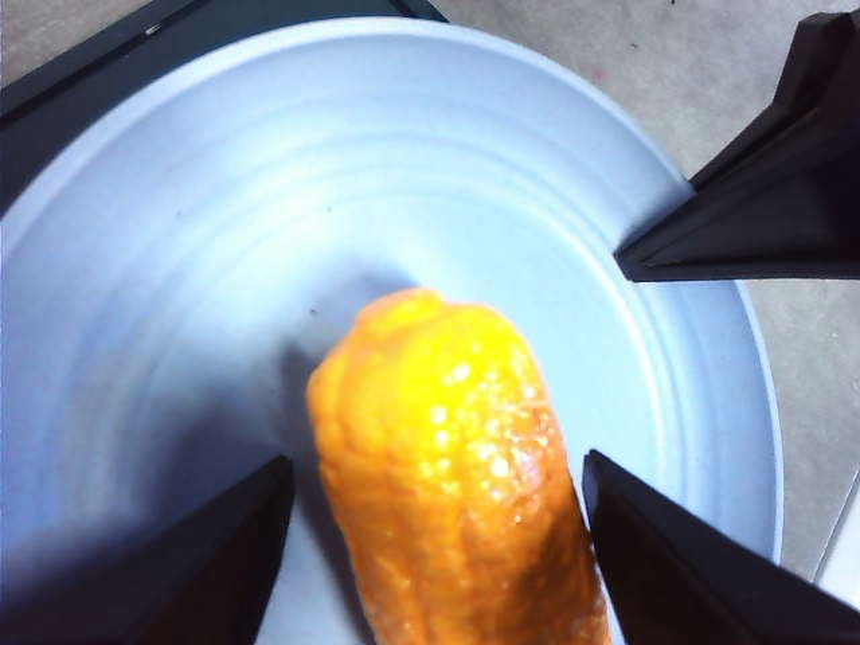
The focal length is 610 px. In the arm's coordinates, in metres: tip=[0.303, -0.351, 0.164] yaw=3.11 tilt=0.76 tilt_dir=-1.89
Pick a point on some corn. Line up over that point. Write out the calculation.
Corn: pixel (450, 485)
Where the gripper would land: (444, 469)
Error right in the picture ≈ -0.006 m
Error up in the picture ≈ -0.005 m
Picture right, in the arm's axes = (cos(yaw), sin(yaw)) = (cos(3.11), sin(3.11)) = (-1.000, 0.032)
Picture up, in the arm's axes = (-sin(yaw), cos(yaw)) = (-0.032, -1.000)
Move = error right × picture right + error up × picture up = -0.006 × (-1.000, 0.032) + (-0.005) × (-0.032, -1.000) = (0.006, 0.005) m
Goal = tip + move = (0.303, -0.351) + (0.006, 0.005) = (0.309, -0.346) m
Length of the move = √(0.006² + 0.005²) = 0.008 m
Lined up to begin with (within 0.02 m)? 0.008 < 0.02, so yes
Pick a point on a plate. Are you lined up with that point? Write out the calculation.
Plate: pixel (203, 229)
Where the gripper would land: (444, 469)
Error right in the picture ≈ -0.054 m
Error up in the picture ≈ 0.051 m
Picture right, in the arm's axes = (cos(yaw), sin(yaw)) = (cos(3.11), sin(3.11)) = (-1.000, 0.032)
Picture up, in the arm's axes = (-sin(yaw), cos(yaw)) = (-0.032, -1.000)
Move = error right × picture right + error up × picture up = -0.054 × (-1.000, 0.032) + 0.051 × (-0.032, -1.000) = (0.052, -0.053) m
Goal = tip + move = (0.303, -0.351) + (0.052, -0.053) = (0.355, -0.404) m
Length of the move = √(0.052² + (-0.053)²) = 0.074 m
Lined up (within 0.02 m)? 0.074 ≥ 0.02, so no
